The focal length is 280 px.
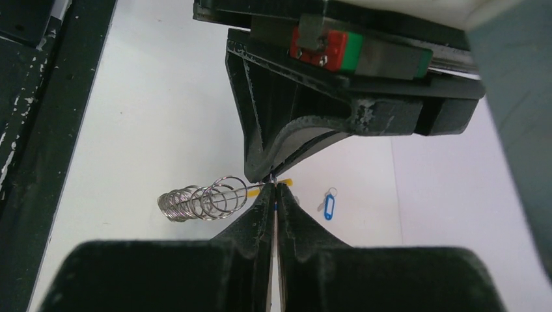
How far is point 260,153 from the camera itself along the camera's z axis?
14.8 centimetres

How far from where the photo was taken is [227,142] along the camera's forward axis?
0.40 metres

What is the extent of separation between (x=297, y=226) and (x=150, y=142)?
0.926 ft

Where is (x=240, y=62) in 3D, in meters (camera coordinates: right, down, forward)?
(-0.018, -0.044, 0.132)

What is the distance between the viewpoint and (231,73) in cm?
14.0

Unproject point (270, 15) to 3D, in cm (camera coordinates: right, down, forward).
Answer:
(-0.2, -4.0, 8.0)

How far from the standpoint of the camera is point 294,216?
9.7cm

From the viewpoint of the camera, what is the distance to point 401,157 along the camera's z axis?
0.75 metres

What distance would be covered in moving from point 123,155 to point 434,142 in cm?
68.8

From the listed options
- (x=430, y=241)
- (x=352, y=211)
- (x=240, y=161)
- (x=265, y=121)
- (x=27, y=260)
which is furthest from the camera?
(x=430, y=241)

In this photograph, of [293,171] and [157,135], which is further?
[293,171]

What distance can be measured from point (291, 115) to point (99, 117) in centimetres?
26.7

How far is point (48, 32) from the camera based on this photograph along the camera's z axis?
0.27 meters

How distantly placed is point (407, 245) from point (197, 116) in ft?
1.96

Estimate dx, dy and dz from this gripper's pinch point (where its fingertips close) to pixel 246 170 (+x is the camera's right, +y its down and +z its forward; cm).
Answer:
(-1.7, -0.8, 2.0)

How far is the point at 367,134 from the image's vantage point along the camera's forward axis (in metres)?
0.07

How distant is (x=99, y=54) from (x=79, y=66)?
2.6cm

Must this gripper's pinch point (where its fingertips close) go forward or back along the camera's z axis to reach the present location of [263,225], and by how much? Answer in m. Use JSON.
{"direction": "back", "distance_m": 0.061}

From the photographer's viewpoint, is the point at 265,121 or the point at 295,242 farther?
the point at 265,121

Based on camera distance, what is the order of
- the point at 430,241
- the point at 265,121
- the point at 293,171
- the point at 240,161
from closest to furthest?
the point at 265,121
the point at 240,161
the point at 293,171
the point at 430,241

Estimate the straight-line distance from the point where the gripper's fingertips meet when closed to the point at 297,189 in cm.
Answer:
32.9

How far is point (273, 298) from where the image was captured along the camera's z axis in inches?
3.21

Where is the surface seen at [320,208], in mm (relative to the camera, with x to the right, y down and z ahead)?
(76, 95, 505)

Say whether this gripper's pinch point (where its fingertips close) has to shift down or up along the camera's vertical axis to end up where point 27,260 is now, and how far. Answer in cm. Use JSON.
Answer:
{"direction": "down", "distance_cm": 7.0}

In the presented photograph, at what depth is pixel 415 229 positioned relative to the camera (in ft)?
2.24

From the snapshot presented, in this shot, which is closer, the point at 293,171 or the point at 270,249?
the point at 270,249

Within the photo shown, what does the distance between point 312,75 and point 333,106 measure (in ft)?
0.06
